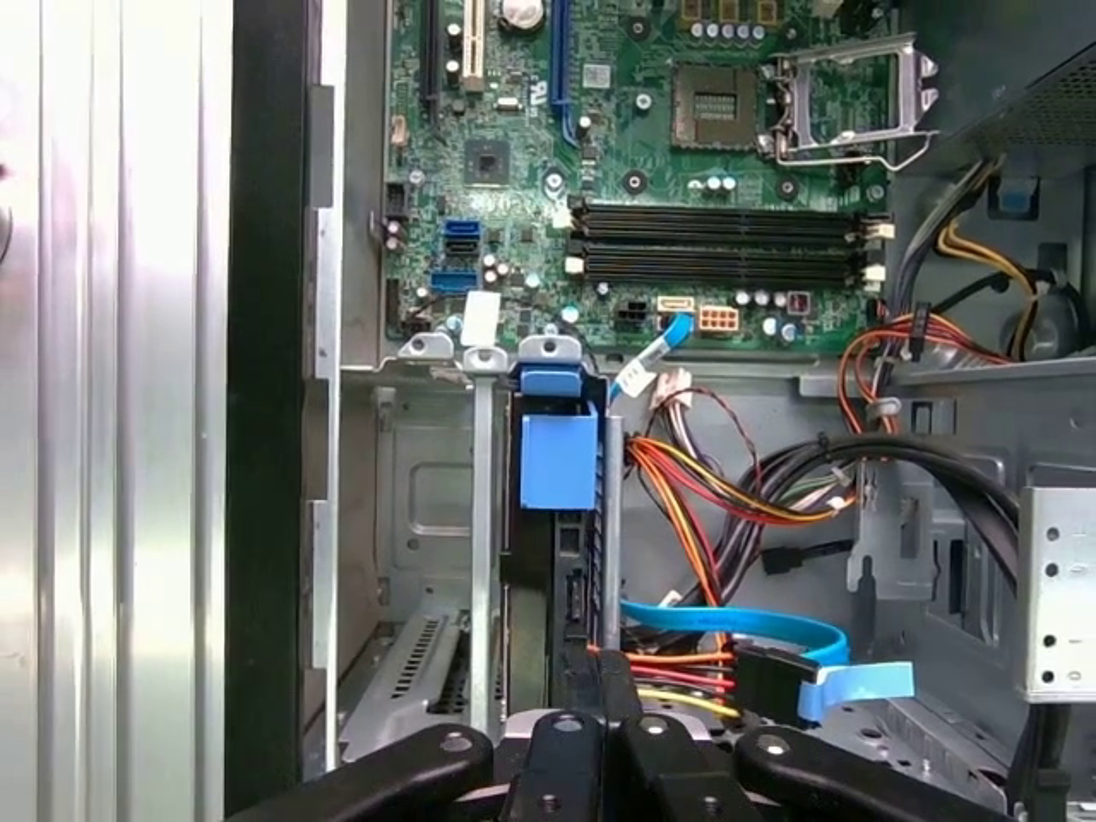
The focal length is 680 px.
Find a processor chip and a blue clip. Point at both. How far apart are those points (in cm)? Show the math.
Processor chip: pixel (713, 95), depth ~ 32.5 cm
Blue clip: pixel (887, 680), depth ~ 15.2 cm
Difference in the image plane ~ 21.6 cm
Depth difference = 32.5 - 15.2 = 17.3 cm
Straight-line distance = sqrt(difference in the image plane**2 + depth difference**2) = sqrt(21.6**2 + 17.3**2) = 27.7 cm
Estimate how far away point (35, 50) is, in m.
0.334
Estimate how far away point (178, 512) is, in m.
0.343
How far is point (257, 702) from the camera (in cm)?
17.1
